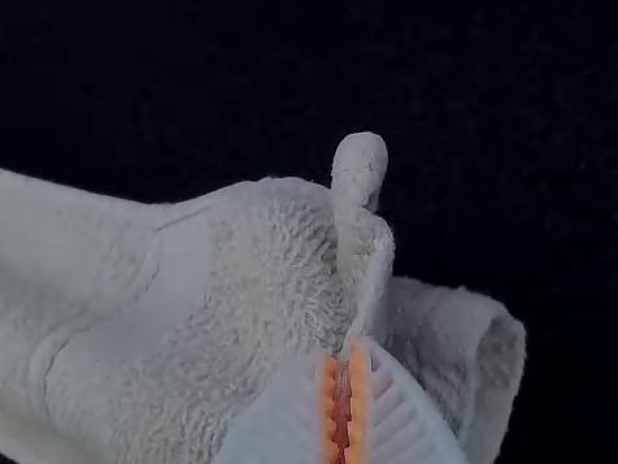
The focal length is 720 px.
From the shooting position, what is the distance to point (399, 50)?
211 millimetres

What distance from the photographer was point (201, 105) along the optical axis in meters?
0.24

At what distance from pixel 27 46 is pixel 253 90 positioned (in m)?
0.15

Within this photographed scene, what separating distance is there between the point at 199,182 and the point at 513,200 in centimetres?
10.2

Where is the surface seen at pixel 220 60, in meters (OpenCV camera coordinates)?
(-0.031, -0.060, 0.245)

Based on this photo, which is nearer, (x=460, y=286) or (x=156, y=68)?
(x=460, y=286)

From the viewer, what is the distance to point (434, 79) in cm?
20.2

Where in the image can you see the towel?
(230, 282)

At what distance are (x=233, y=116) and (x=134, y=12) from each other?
0.09 m

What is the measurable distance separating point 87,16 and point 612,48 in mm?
225

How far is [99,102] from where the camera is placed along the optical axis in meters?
0.27

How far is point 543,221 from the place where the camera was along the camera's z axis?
0.568 feet

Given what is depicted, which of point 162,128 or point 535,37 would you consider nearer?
point 535,37

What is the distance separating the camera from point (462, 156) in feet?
0.62

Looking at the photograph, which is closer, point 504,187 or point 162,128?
point 504,187

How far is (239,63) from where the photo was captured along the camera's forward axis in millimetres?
240

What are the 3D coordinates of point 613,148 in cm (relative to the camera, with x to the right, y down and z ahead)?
(7.8, -2.2, 17.0)

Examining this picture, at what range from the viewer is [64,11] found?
311 millimetres
